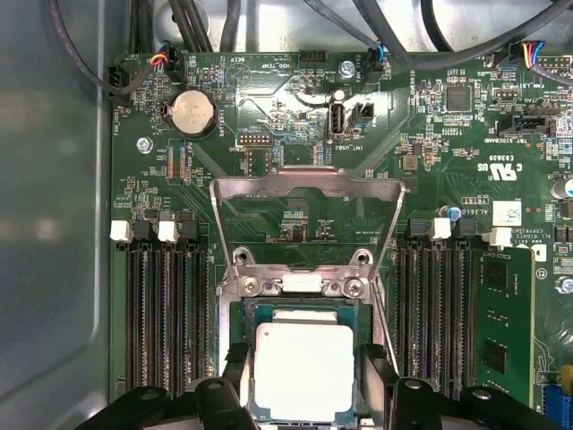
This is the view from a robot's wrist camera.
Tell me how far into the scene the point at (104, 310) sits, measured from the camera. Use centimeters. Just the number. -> 16.2
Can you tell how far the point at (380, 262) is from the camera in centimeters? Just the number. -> 16.1
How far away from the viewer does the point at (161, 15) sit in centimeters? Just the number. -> 18.2
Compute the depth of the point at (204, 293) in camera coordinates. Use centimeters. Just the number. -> 16.3
